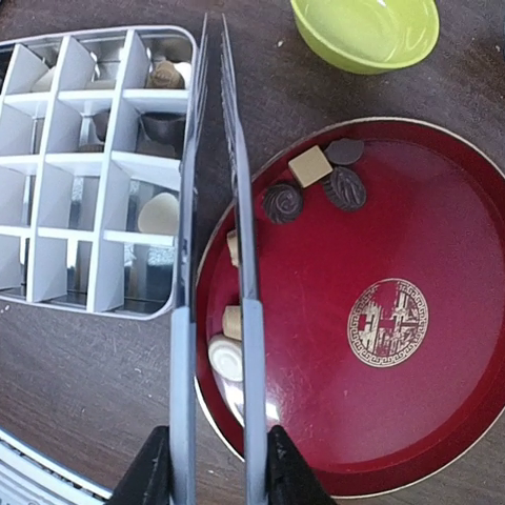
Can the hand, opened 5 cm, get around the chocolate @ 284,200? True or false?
true
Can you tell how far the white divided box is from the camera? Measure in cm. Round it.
Estimated at 20 cm.
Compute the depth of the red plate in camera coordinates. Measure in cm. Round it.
25 cm or so.
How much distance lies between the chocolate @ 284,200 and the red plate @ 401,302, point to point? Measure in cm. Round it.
roughly 12 cm
